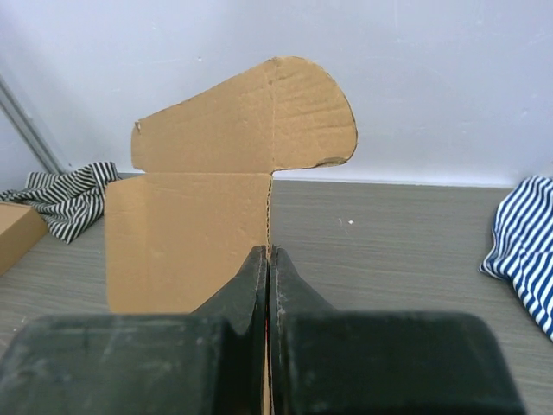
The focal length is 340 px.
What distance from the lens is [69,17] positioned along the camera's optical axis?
0.586m

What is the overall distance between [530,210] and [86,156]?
0.904 metres

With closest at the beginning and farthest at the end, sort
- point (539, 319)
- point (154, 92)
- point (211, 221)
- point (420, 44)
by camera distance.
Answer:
point (211, 221) < point (539, 319) < point (420, 44) < point (154, 92)

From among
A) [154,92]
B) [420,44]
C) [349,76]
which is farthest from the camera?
[154,92]

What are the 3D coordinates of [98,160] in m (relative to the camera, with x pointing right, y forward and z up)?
(-0.418, 0.816, 0.124)

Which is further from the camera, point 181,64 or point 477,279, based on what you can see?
point 181,64

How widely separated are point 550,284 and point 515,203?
0.492 ft

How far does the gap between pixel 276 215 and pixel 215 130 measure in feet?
1.375

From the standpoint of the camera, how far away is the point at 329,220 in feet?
1.877

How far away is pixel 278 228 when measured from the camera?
57.6cm

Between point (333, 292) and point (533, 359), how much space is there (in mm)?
228

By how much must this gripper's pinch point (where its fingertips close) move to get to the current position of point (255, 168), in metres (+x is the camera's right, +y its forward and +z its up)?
(-0.007, 0.029, 0.041)

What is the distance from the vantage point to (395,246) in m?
0.508

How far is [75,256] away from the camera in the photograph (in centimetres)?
60.0

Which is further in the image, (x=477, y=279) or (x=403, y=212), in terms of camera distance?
(x=403, y=212)

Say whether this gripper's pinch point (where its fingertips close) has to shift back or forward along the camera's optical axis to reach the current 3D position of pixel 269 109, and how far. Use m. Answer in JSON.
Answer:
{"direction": "forward", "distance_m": 0.020}

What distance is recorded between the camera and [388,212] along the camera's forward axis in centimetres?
56.5

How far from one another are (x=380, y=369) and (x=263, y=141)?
0.152 meters

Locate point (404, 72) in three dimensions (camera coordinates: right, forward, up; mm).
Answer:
(200, 507, 209)

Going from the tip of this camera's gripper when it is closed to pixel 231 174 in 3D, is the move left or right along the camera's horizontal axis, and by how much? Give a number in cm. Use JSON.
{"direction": "left", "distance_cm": 2.0}

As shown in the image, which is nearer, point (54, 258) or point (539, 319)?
point (539, 319)

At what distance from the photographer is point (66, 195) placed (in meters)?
0.693

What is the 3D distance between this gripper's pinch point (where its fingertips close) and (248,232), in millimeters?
39

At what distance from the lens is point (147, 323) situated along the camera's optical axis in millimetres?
34

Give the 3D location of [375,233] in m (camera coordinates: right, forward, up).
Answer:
(0.163, 0.532, -0.035)

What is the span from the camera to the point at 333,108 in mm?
156

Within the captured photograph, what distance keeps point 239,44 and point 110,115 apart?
0.341m
